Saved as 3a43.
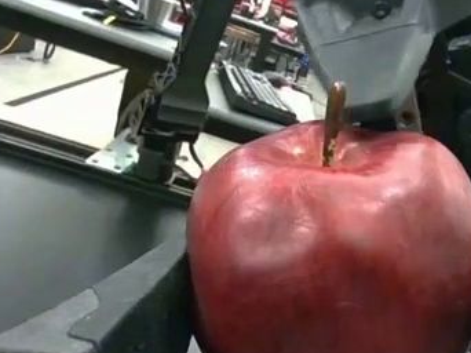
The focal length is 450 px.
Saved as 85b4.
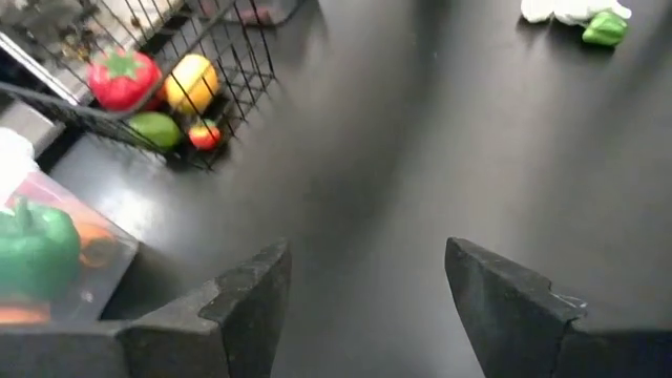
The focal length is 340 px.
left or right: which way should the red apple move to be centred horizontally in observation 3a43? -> left
